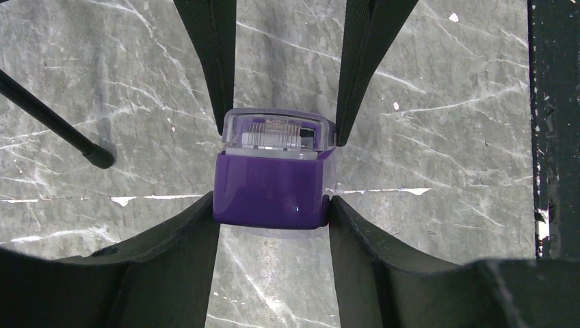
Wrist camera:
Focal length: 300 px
<question>Measured only along the gripper's pointing direction, how far away from the fingertips is the tripod leg at (15, 95)? Report lengths in millimetres. Just the number.</question>
<answer>94</answer>
<question>am i left of the tripod leg at (15, 95)</question>
<answer>no</answer>
